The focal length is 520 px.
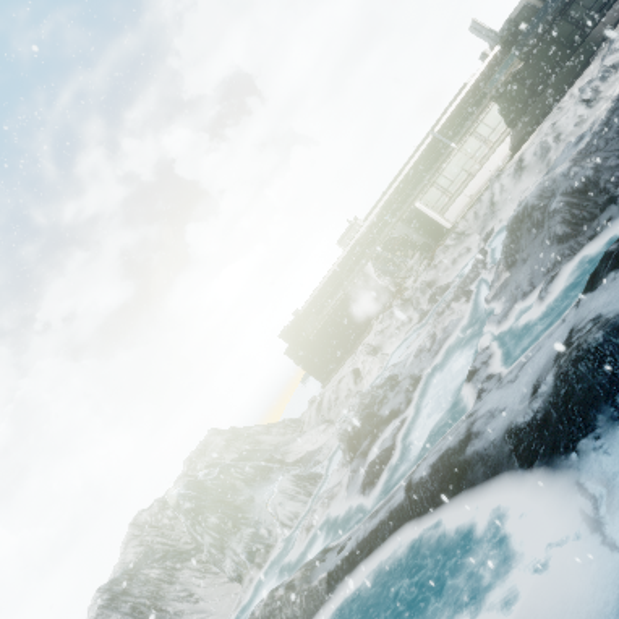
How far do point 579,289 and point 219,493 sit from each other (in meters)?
21.6

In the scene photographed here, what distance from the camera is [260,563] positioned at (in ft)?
76.9

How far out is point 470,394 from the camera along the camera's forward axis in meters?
15.9

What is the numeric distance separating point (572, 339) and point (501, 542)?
4171 millimetres

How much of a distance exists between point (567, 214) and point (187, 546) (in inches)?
971

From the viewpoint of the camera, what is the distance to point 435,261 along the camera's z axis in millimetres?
31591

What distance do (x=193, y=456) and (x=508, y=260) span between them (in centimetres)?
2409

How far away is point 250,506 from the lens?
27221 mm

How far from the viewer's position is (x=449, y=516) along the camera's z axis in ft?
40.4

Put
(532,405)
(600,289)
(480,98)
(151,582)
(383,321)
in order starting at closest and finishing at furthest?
(532,405) → (600,289) → (151,582) → (383,321) → (480,98)

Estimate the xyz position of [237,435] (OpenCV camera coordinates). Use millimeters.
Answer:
(-5060, 8441, 35118)

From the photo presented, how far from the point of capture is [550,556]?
8830 millimetres

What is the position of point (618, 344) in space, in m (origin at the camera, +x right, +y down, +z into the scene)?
(5.19, 0.57, 9.75)

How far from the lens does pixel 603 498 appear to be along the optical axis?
27.9 feet

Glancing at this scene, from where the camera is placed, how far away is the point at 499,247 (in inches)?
1012

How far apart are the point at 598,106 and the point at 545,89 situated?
631cm

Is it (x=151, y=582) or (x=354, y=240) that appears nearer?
(x=151, y=582)

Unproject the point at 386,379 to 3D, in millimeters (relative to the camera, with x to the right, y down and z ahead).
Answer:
(3365, 3190, 24753)

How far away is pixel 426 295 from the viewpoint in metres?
30.4

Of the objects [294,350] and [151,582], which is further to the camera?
[294,350]

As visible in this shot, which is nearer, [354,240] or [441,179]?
[441,179]

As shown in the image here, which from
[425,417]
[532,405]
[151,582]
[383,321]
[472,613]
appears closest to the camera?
[472,613]

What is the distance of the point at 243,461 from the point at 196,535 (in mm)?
6154
